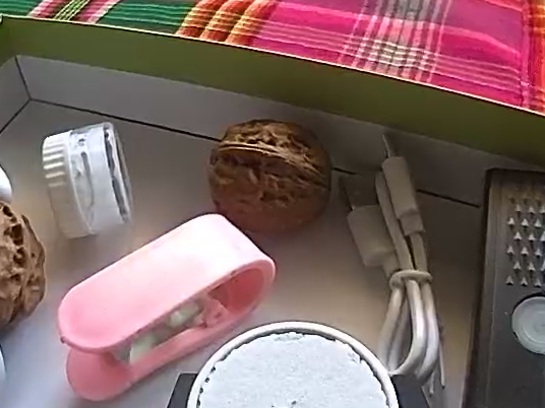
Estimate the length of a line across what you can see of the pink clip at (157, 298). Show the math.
Actual size ≈ 2.5 cm
Edge pixels: (131, 253), (188, 353)
Size in the image = sqrt((188 - 131)^2 + (353 - 253)^2) = 115 px
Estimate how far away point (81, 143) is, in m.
0.145
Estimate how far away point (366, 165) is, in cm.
15.9
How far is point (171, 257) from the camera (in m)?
0.128
